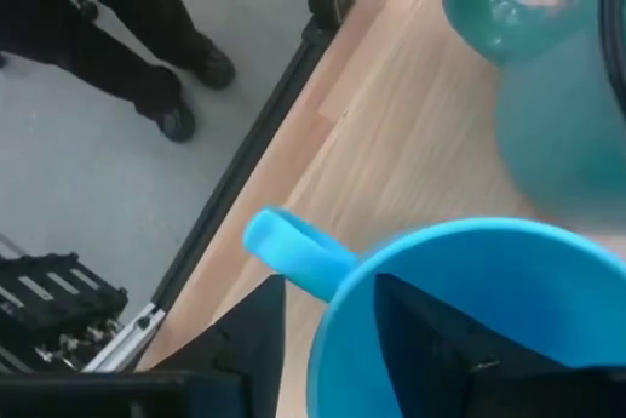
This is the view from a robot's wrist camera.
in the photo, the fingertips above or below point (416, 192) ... below
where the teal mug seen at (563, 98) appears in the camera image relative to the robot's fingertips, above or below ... above
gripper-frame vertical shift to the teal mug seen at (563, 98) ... up by 1.9 inches
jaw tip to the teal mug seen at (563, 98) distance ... 3.5 inches
